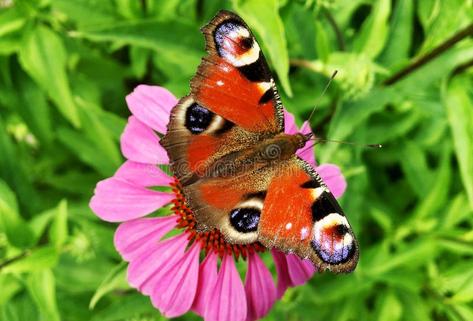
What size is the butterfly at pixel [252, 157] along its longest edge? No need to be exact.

Roughly 5 centimetres

